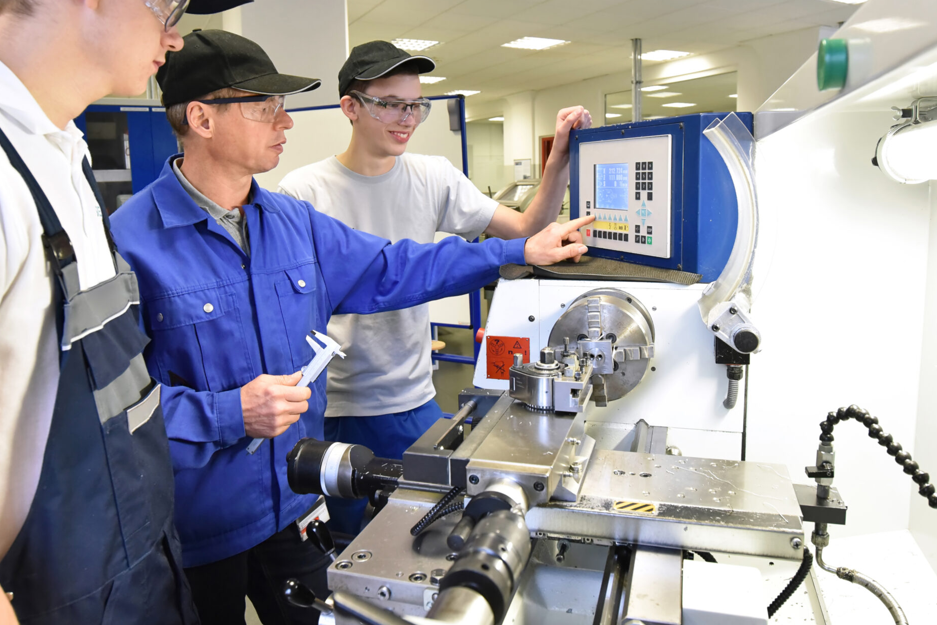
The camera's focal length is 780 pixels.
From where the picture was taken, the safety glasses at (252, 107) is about 1196 mm away.
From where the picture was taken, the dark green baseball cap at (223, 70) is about 1180 mm away.
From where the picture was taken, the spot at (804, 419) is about 1363 mm away.
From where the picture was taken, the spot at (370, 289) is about 1347 mm away.
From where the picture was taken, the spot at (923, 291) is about 1355 mm away.
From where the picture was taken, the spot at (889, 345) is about 1372 mm away.
